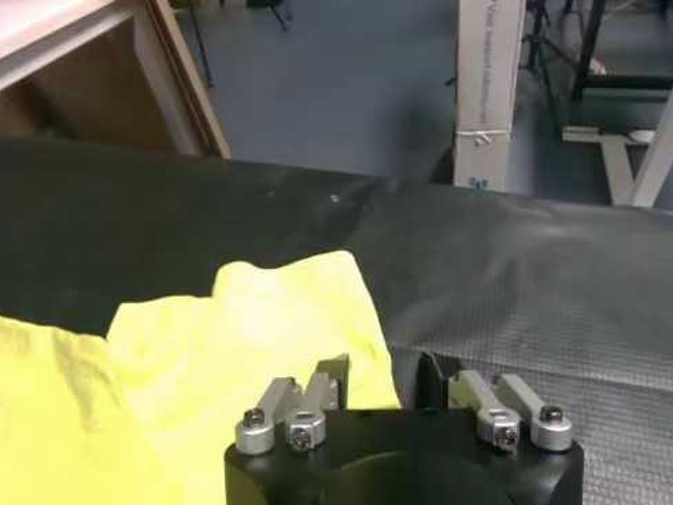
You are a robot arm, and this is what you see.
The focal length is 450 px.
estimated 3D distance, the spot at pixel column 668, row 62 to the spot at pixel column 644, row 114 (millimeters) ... 547
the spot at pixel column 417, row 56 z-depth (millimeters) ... 2342
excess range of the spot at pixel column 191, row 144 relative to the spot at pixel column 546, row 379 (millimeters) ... 972
